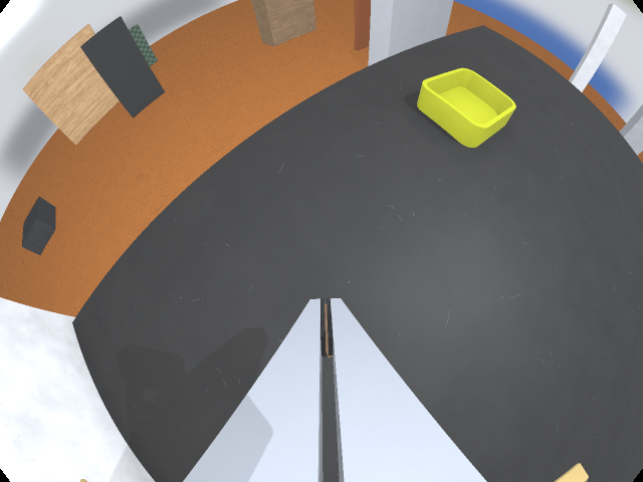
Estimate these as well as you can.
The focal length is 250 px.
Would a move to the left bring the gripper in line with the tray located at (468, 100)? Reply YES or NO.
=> NO
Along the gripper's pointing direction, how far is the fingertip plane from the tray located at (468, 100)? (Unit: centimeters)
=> 23.4 cm
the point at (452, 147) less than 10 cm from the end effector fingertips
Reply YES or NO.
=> NO
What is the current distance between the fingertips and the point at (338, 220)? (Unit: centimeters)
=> 13.0 cm
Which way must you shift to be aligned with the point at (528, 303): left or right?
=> right
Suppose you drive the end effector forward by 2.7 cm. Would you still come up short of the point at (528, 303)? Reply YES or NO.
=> YES
